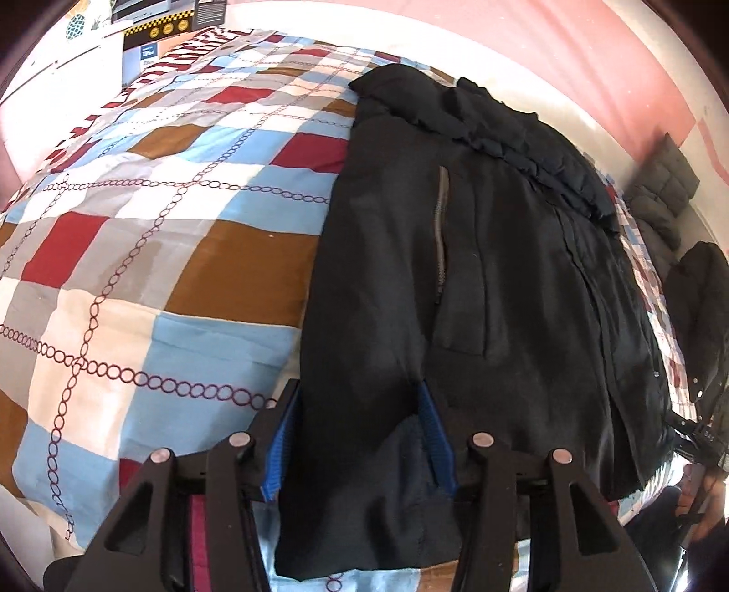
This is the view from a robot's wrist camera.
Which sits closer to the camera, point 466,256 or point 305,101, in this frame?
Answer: point 466,256
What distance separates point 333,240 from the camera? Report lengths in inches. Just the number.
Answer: 5.8
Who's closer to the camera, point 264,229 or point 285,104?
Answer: point 264,229
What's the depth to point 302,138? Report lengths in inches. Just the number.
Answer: 9.3
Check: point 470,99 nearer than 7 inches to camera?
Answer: no
